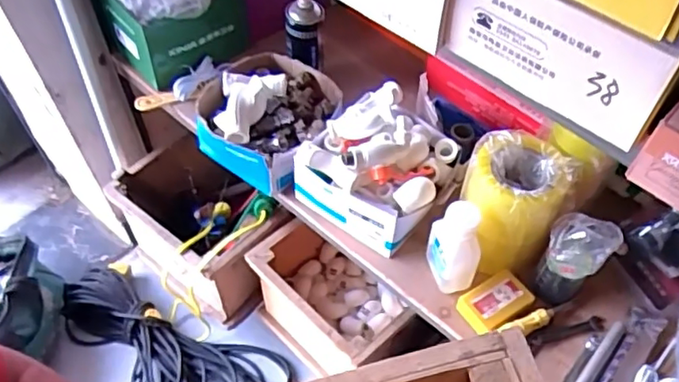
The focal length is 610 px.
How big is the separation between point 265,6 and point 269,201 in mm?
379

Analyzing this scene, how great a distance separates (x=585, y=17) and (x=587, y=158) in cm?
45.6

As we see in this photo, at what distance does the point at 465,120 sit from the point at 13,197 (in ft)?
4.733

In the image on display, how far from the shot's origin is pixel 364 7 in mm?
514

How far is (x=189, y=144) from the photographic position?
1398 millimetres

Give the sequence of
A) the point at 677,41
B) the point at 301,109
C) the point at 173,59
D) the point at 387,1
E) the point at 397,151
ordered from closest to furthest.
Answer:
the point at 677,41 < the point at 387,1 < the point at 397,151 < the point at 301,109 < the point at 173,59

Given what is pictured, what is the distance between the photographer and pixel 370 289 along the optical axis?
130.0 cm

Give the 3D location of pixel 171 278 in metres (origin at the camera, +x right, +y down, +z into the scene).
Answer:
(-0.377, 0.203, 1.414)

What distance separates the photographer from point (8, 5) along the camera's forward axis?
43.05 inches

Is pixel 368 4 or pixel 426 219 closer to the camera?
pixel 368 4

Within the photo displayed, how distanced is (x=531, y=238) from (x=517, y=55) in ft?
1.475

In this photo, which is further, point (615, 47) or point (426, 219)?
point (426, 219)

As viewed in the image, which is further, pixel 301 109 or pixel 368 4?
pixel 301 109

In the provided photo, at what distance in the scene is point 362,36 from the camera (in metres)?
1.211

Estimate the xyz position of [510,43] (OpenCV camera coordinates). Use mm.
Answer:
(126, -107, 443)

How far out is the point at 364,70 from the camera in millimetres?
1174

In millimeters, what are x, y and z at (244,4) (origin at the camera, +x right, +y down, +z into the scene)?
(-163, -328, 1125)

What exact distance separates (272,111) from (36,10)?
1.534ft

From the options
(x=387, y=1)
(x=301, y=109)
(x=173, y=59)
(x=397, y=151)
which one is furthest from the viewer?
(x=173, y=59)

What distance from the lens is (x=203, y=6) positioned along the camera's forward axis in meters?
1.104

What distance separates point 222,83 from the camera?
1031 mm

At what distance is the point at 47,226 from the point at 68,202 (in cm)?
8.5

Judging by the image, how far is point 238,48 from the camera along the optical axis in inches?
47.40
